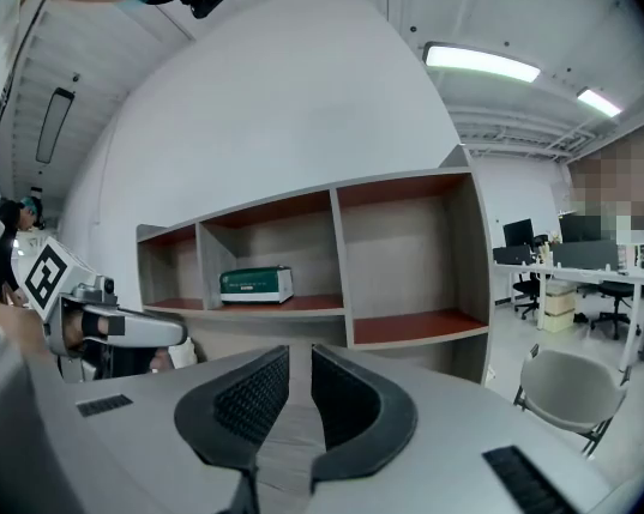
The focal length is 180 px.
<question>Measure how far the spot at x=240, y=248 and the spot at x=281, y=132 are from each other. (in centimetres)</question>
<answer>A string stretched from the spot at x=240, y=248 to the spot at x=281, y=132 would measure 36.5cm.</answer>
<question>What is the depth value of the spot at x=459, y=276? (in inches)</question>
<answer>The camera sees the spot at x=459, y=276 at a depth of 13.8in.</answer>
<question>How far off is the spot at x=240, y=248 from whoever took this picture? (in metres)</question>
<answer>The spot at x=240, y=248 appears at a camera distance of 0.483m.</answer>
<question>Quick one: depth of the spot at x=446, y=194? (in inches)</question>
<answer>The z-distance from the camera to the spot at x=446, y=194 is 13.9in.</answer>
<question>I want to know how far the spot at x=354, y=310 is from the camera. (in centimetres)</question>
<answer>Relative to the camera, the spot at x=354, y=310 sits at a depth of 41.1cm.</answer>
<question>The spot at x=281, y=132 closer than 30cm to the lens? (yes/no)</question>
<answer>No.</answer>
